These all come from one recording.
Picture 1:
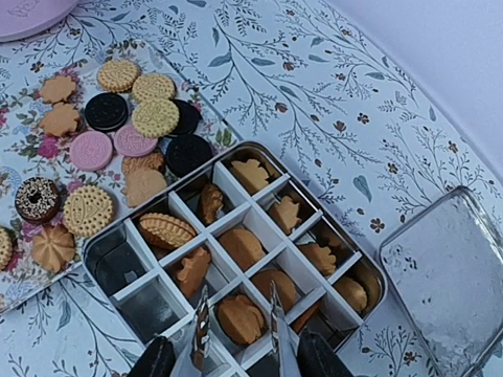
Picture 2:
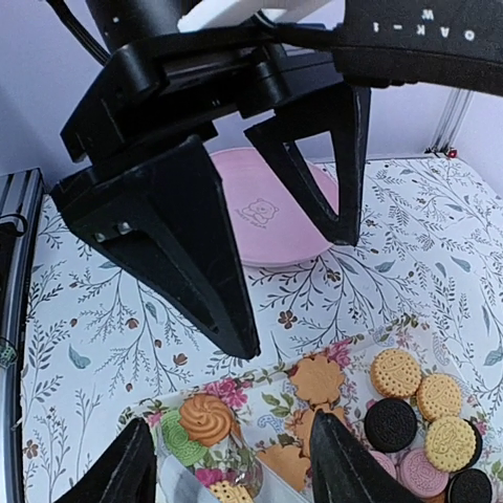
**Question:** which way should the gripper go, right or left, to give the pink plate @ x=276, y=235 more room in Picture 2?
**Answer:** left

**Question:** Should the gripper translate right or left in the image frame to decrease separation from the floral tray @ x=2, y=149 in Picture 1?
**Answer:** left

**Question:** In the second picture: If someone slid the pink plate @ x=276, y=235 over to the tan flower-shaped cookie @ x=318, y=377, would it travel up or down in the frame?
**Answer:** down

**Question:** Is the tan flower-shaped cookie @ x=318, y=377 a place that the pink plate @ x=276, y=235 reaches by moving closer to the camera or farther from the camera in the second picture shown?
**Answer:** closer

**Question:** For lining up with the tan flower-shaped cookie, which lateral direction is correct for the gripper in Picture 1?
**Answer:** left

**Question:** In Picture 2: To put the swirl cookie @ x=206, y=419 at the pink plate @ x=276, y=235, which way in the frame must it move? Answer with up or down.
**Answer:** up

